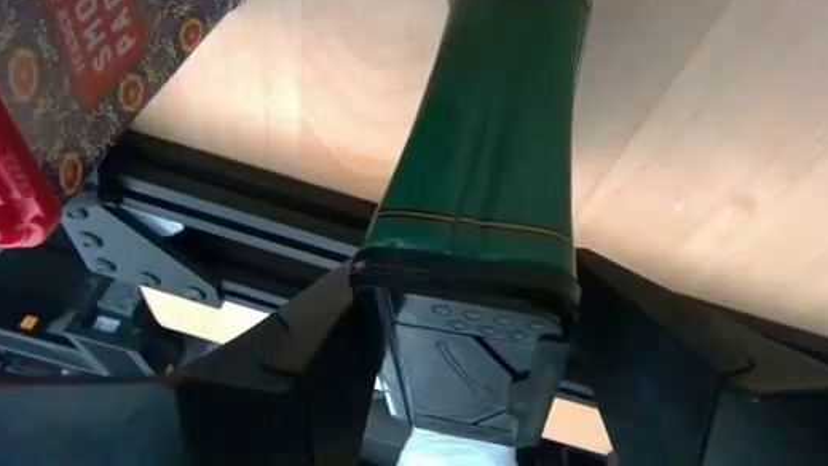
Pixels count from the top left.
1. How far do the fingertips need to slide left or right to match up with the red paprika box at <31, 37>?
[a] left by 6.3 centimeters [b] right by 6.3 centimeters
[a] left by 6.3 centimeters
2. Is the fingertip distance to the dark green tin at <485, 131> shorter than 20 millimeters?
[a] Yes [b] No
[b] No
